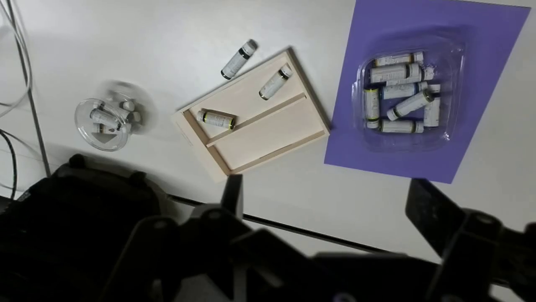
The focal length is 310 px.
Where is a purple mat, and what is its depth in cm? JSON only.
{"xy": [482, 54], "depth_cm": 51.2}
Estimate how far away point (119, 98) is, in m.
0.671
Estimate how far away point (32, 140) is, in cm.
77.8
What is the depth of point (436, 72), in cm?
52.8
